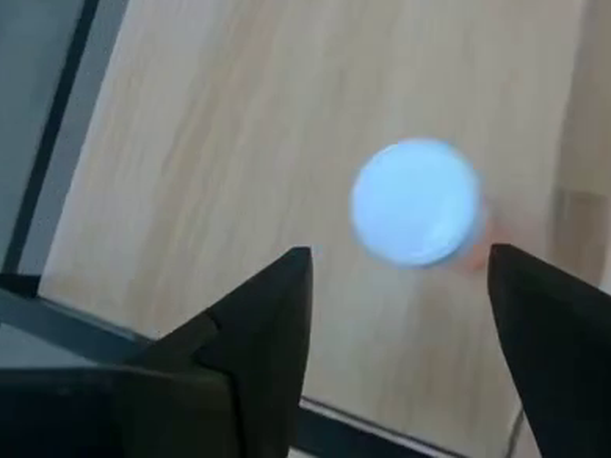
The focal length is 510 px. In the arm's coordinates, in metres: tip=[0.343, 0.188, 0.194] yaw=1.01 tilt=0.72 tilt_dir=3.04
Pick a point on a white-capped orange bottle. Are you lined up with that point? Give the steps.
White-capped orange bottle: pixel (414, 201)
Where the gripper would land if lowered vertically: (399, 269)
Gap right in the image: about 0.006 m
Gap up in the image: about 0.012 m
Image right, in the arm's axes = (cos(yaw), sin(yaw)) = (cos(1.01), sin(1.01)) = (0.532, 0.847)
Image up, in the arm's axes = (-sin(yaw), cos(yaw)) = (-0.847, 0.532)
Move = gap right * image right + gap up * image up = 0.006 * (0.532, 0.847) + 0.012 * (-0.847, 0.532) = (-0.007, 0.011) m
New position = tip + move = (0.343, 0.188) + (-0.007, 0.011) = (0.336, 0.199) m
Length of the move = sqrt((-0.007)^2 + 0.011^2) = 0.013 m
Lined up (within 0.02 m)? 0.013 < 0.02, so yes
